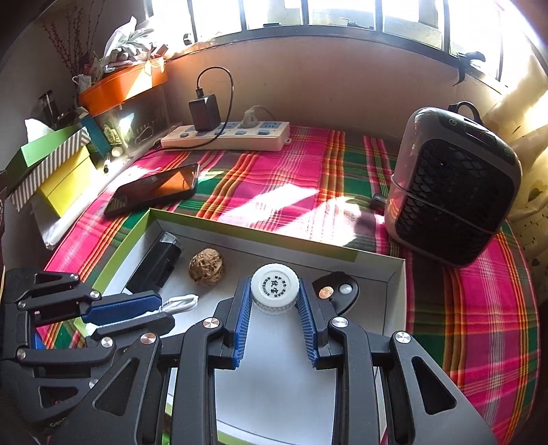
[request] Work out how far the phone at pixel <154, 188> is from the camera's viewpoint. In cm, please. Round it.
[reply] 26cm.
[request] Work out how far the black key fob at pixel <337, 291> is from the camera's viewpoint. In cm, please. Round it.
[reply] 14cm.
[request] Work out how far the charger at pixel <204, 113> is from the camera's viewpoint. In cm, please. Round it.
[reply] 32cm.
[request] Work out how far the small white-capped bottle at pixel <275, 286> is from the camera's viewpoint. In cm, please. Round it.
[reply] 11cm.
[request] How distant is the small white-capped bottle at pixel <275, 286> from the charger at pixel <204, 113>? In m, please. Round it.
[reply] 0.34m.
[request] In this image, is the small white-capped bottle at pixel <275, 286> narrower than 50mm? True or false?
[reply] True.
